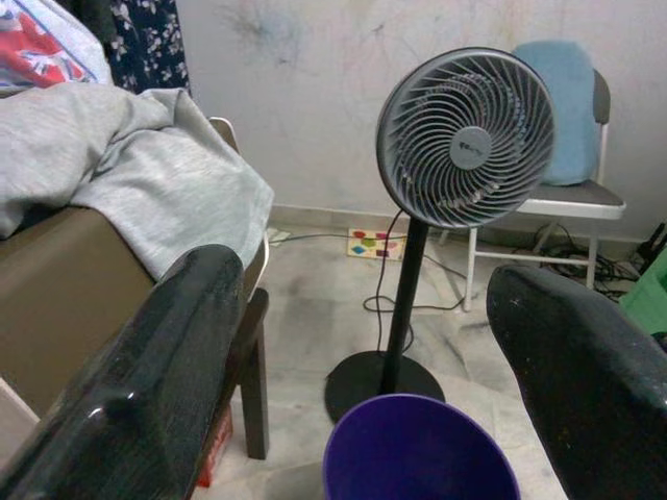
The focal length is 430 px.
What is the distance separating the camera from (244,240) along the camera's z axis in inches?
15.82

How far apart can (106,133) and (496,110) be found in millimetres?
506

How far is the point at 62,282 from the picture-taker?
0.252 meters

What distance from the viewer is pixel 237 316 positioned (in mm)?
101

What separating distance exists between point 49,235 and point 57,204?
0.035 meters

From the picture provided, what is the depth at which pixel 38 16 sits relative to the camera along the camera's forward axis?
1.322ft

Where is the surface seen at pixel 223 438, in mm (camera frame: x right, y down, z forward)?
(-234, 391, 878)

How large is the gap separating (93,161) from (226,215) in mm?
111

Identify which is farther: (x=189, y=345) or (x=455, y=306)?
(x=455, y=306)

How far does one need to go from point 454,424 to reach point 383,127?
0.488 m

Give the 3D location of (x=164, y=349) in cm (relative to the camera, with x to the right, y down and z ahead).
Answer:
(-2.5, 1.4, 6.1)

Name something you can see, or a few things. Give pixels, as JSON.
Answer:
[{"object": "power strip", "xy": [373, 244]}, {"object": "bin", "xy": [418, 458]}]

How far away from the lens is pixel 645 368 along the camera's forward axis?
0.059m

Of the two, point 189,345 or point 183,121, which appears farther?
point 183,121

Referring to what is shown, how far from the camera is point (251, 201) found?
423 mm

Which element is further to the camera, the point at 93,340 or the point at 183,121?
the point at 183,121

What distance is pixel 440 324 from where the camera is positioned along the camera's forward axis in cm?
130.3

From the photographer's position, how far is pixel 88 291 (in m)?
0.268
